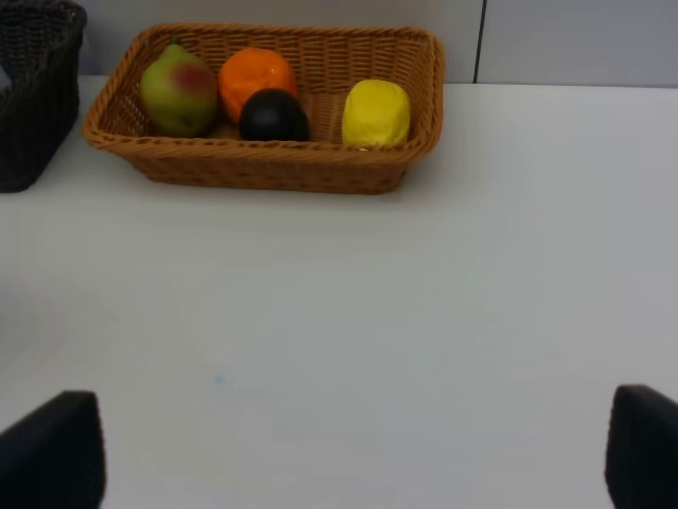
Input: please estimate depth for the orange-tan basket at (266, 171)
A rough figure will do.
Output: 52 cm
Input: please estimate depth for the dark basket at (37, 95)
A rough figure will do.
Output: 54 cm
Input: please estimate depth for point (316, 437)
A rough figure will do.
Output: 40 cm
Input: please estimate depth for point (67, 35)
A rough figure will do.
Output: 58 cm
